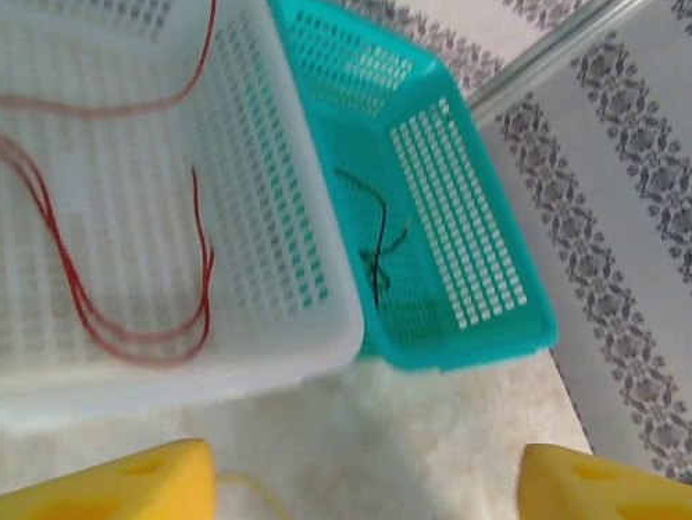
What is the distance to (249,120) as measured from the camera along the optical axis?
1.376 feet

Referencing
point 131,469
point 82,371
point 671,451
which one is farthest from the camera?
point 671,451

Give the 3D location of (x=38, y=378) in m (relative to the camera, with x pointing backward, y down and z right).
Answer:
(-0.307, 0.066, -0.172)

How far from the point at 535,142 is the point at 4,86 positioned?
0.673 meters

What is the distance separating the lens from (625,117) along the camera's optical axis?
713 millimetres

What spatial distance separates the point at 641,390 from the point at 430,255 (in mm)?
354

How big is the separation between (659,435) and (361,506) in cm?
47.1

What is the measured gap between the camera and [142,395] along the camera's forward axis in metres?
0.240

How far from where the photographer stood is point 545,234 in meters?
0.793

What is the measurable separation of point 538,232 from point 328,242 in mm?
529

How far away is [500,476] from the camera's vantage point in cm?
53.8

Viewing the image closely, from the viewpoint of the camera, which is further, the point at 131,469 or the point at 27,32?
the point at 27,32

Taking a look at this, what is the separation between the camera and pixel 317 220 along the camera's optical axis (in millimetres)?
372

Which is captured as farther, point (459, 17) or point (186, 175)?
point (459, 17)

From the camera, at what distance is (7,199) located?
1.108ft

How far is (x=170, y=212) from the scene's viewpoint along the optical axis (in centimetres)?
41.2

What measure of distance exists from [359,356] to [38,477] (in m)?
0.206

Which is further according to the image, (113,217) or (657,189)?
(657,189)

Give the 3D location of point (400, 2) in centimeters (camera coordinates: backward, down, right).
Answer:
(-62.6, -29.5, 6.3)

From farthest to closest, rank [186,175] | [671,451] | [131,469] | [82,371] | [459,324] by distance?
[671,451]
[459,324]
[186,175]
[82,371]
[131,469]

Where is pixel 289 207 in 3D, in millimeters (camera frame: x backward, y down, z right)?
(-386, -36, -39)

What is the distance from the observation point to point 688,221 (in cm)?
65.9

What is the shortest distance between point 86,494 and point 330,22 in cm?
51.6
